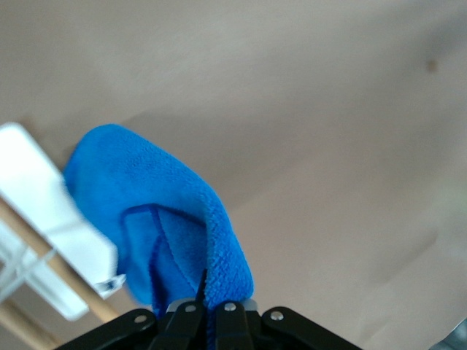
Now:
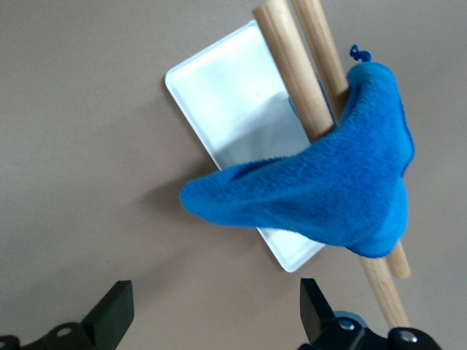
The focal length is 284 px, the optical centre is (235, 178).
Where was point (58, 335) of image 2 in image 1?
on the gripper
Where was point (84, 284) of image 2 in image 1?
out of view
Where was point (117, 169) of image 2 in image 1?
out of view
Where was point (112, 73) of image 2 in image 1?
out of view
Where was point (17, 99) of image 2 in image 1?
out of view
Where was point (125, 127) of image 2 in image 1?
out of view
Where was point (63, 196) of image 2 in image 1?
out of view
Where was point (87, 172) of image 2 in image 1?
out of view
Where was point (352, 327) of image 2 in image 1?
on the gripper
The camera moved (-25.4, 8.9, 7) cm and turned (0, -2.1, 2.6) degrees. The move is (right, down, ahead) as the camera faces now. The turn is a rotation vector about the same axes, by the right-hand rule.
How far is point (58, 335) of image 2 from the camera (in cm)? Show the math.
Match in image 1: it moves with the camera, so can't triangulate
Depth by eye ~ 10.1 cm
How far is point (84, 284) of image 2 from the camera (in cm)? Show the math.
Match in image 1: out of view, so can't triangulate
Depth by eye ~ 24.0 cm
